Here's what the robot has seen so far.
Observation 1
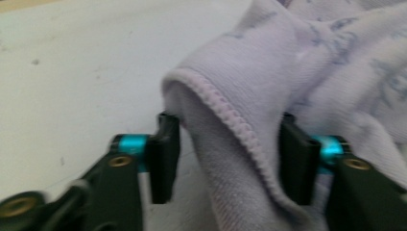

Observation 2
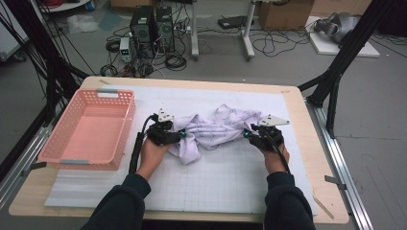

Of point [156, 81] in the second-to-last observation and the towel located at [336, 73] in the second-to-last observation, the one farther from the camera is point [156, 81] in the second-to-last observation.
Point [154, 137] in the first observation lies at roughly 3 inches from the camera.
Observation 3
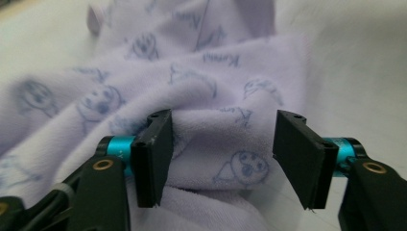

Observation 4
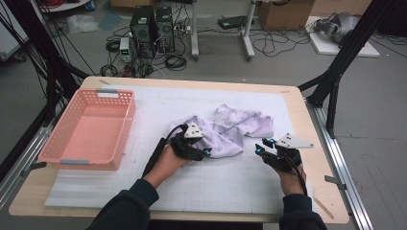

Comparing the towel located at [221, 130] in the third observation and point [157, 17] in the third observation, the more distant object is point [157, 17] in the third observation.
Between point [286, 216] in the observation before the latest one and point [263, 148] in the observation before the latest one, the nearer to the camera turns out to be point [263, 148] in the observation before the latest one.
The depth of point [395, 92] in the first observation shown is 4 inches.
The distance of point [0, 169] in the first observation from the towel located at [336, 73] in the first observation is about 8 inches.
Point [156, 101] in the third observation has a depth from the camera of 4 inches.
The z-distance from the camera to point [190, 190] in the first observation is 5 inches.
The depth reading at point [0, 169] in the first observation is 5 inches.
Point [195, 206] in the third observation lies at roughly 4 inches from the camera.
